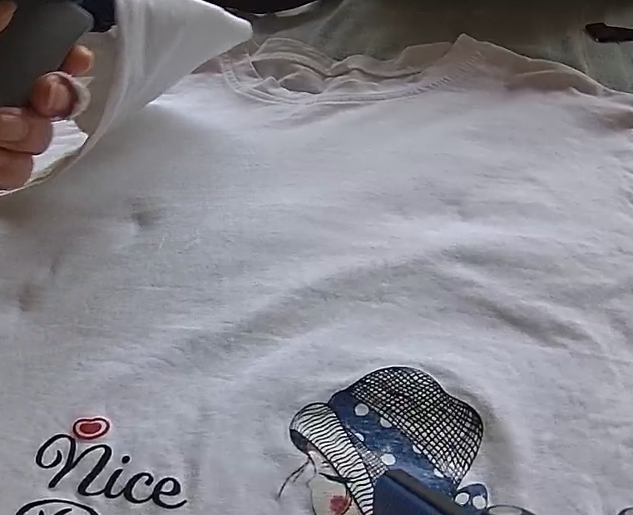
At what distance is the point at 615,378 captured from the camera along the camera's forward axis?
200 mm

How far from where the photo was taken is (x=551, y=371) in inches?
8.12

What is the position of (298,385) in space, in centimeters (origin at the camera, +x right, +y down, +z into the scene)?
(-0.6, 4.5, 21.4)

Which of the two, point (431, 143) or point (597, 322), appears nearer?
point (597, 322)

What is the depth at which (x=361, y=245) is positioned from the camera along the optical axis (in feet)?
0.86

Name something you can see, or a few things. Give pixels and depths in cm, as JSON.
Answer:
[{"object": "sleeve", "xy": [165, 40], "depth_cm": 30.6}, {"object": "white T-shirt", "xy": [364, 273], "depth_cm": 25.0}]

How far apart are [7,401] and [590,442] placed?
22.4 cm

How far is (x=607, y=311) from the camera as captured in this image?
0.725ft

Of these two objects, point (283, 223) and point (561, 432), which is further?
point (283, 223)

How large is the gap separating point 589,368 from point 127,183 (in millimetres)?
255

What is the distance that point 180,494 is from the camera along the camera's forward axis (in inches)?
7.38

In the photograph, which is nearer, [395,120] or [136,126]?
[395,120]

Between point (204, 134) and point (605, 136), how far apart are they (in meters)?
0.23

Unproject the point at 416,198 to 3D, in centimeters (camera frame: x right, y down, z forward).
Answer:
(4.7, -2.7, 28.4)

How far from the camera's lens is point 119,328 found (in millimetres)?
250

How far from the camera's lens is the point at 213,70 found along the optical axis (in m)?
0.44

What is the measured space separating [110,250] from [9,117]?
0.402 feet

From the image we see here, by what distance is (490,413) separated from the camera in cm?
19.7
